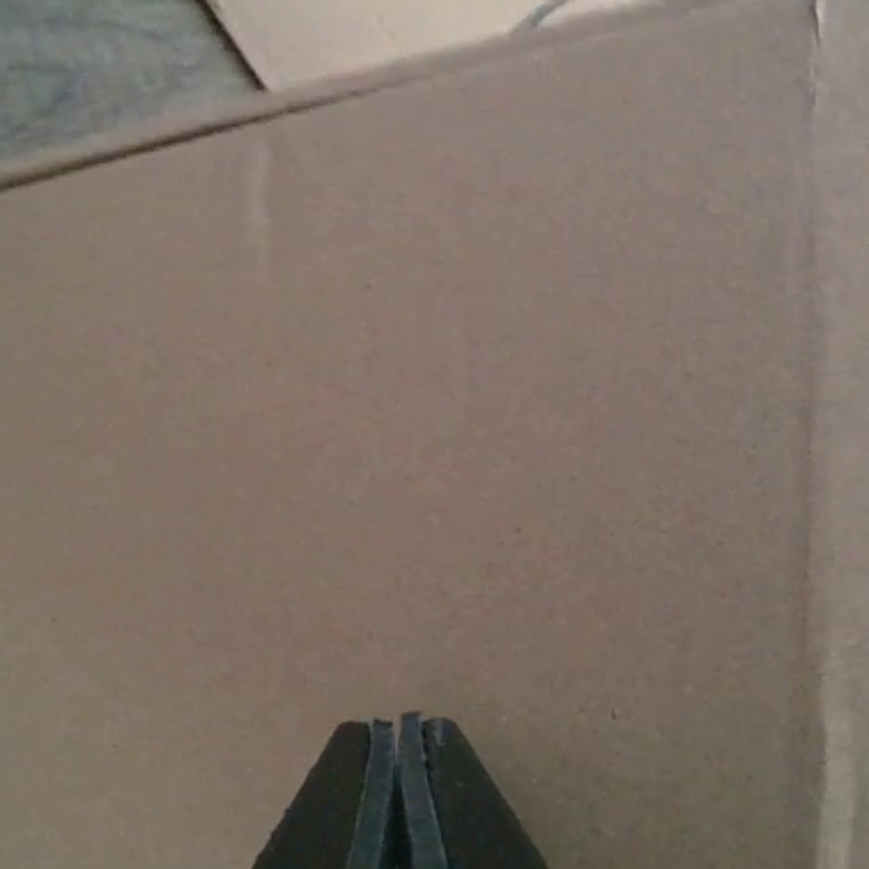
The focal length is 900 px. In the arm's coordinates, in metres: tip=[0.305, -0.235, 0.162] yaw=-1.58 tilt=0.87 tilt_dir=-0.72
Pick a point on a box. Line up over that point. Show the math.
Box: pixel (617, 391)
Spot straight below the gripper: (198, 728)
Offset right in the picture ≈ 0.046 m
Offset up in the picture ≈ 0.048 m
Picture right, in the arm's axes = (cos(yaw), sin(yaw)) = (cos(-1.58), sin(-1.58)) = (-0.009, -1.000)
Picture up, in the arm's axes = (-sin(yaw), cos(yaw)) = (1.000, -0.009)
Move = offset right × picture right + offset up × picture up = 0.046 × (-0.009, -1.000) + 0.048 × (1.000, -0.009) = (0.048, -0.046) m
Goal = tip + move = (0.305, -0.235) + (0.048, -0.046) = (0.353, -0.281) m
Length of the move = √(0.048² + (-0.046)²) = 0.066 m
Lined up already (within 0.02 m)? 0.066 ≥ 0.02, so no
